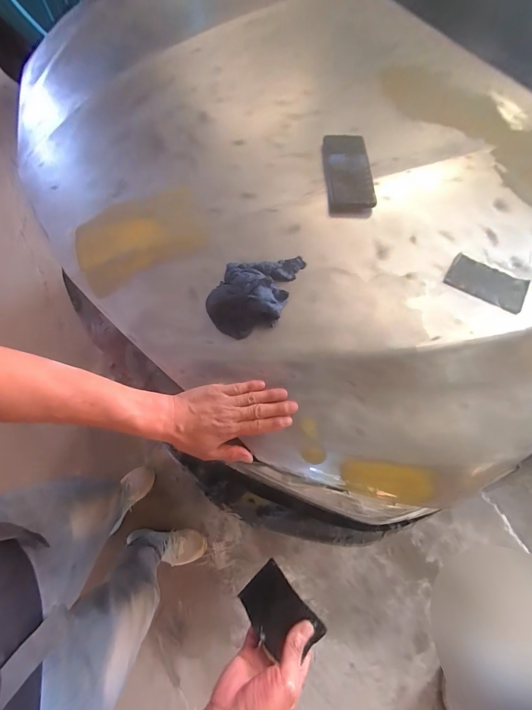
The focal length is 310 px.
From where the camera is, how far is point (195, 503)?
1304 millimetres

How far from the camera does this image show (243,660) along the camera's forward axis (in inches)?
15.43

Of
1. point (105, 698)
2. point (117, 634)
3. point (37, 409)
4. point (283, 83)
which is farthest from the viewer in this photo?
point (283, 83)

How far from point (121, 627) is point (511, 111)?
134.0 centimetres

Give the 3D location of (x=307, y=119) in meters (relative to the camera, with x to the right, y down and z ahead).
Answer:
(0.085, -0.479, 0.633)

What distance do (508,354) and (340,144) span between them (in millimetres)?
465

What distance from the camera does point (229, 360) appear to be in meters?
0.478

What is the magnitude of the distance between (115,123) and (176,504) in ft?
4.237

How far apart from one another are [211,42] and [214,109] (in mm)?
279

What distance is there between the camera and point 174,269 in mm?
513

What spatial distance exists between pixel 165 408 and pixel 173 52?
83.9 cm

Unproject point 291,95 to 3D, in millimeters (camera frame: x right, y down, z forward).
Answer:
(54, -551, 661)

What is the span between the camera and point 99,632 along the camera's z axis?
54.8 cm

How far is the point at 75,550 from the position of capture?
0.584m

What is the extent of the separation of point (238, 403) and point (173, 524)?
109.3cm

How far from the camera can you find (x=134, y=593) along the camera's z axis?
0.713m

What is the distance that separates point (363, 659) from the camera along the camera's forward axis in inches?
44.63

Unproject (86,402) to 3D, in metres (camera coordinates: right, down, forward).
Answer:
(-0.215, 0.057, 0.373)

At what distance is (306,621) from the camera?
0.403m

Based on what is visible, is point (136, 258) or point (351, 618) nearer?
point (136, 258)

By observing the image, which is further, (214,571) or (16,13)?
(16,13)

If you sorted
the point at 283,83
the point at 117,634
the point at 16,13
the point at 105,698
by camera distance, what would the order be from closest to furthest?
the point at 105,698 < the point at 117,634 < the point at 283,83 < the point at 16,13

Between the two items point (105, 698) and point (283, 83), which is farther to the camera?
point (283, 83)
